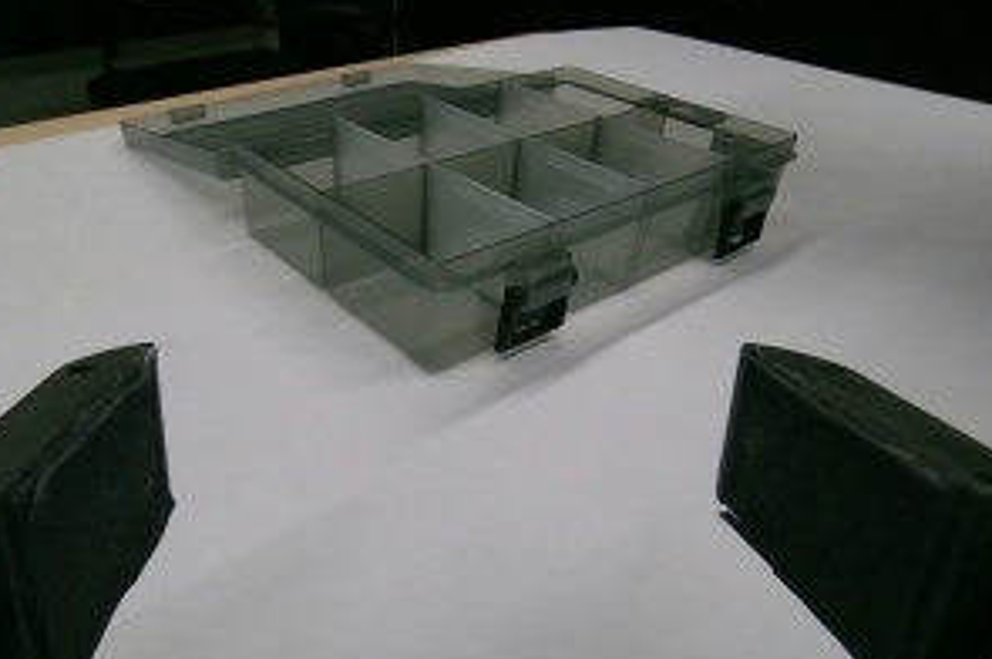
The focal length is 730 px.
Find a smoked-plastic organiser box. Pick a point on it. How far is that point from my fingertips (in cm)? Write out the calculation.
Where the fingertips would meet: pixel (432, 355), depth ≈ 10.8 cm
Smoked-plastic organiser box: pixel (472, 196), depth ≈ 25.5 cm
Forward = object depth − fingertip depth = 25.5 − 10.8 = 14.7 cm
Right of the fingertips ≈ 2.0 cm
Down from the fingertips ≈ -6.2 cm
Total distance = √(forward² + right² + down²) = √(14.7² + 2.0² + (-6.2)²) = 16.1 cm
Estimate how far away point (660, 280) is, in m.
0.289
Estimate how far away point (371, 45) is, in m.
1.566
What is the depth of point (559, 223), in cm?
22.9
